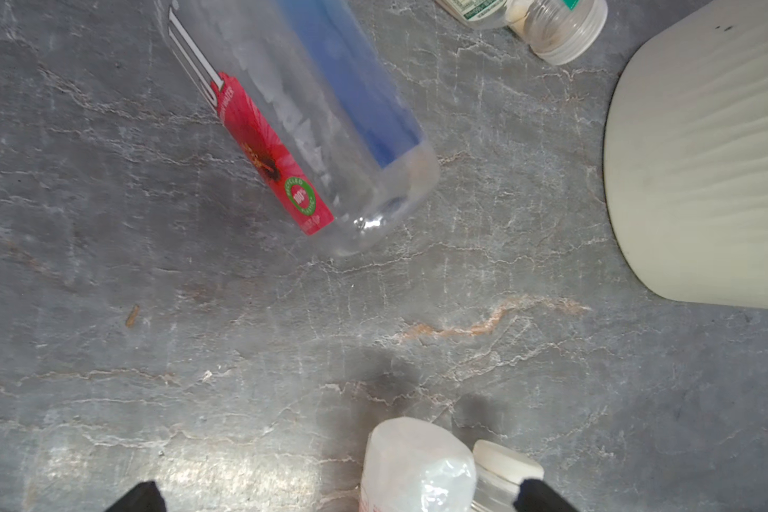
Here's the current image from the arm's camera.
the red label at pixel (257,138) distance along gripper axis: 9.5 centimeters.
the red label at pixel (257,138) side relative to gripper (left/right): Left.
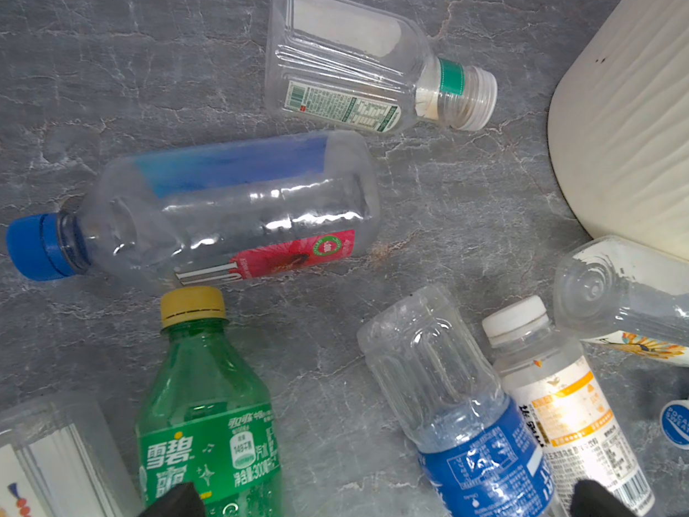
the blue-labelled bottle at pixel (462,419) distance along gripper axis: 8.3 centimeters.
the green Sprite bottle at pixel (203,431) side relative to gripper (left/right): Left.
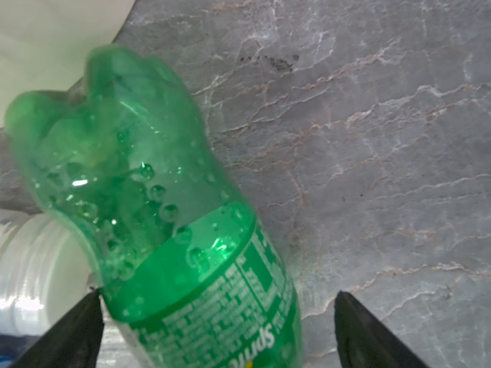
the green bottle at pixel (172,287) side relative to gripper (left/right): Left.
